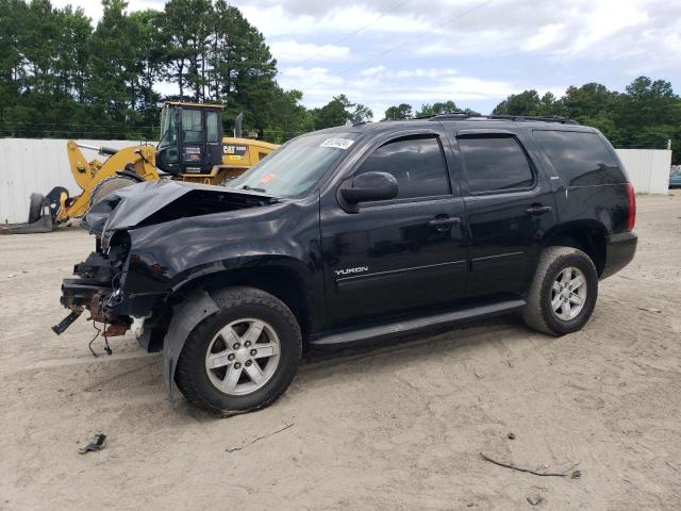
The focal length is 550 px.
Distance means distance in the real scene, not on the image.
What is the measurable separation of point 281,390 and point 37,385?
1974 millimetres

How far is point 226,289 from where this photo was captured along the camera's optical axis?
12.2ft

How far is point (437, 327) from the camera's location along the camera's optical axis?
173 inches

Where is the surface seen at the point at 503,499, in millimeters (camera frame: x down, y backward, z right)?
(1250, -2838, 836)

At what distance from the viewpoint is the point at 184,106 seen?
14.4 meters

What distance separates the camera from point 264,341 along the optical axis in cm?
381

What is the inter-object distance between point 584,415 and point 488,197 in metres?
1.84

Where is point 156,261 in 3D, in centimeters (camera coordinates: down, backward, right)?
(4, -344, -114)

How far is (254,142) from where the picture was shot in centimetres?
1591

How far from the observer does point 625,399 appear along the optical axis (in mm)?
3902

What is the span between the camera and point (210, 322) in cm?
353

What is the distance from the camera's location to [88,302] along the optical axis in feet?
13.1

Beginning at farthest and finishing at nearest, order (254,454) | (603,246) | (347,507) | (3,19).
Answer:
(3,19)
(603,246)
(254,454)
(347,507)

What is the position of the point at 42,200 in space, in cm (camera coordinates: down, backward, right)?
(-138, -1399, -753)

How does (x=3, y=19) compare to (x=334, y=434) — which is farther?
(x=3, y=19)

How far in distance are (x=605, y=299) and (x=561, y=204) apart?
79.3 inches

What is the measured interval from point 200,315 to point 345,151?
1.65m

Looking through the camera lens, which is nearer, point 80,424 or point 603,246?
point 80,424

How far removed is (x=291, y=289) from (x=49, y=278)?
18.4 ft

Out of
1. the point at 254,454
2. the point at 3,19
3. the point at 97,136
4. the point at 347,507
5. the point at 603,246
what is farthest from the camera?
the point at 3,19

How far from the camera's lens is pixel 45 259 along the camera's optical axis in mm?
9734

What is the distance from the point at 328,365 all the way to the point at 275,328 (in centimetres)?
97
